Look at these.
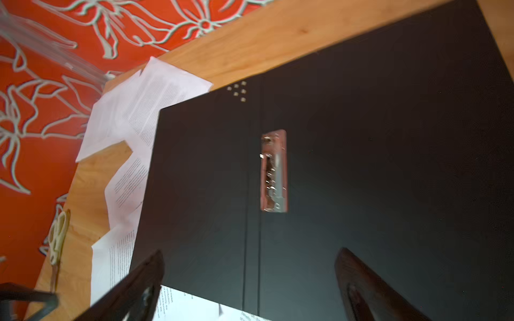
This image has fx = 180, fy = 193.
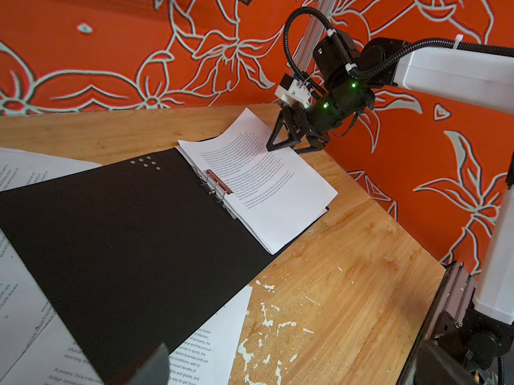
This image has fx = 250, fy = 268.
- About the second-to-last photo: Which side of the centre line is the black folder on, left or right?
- right
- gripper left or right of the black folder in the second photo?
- right
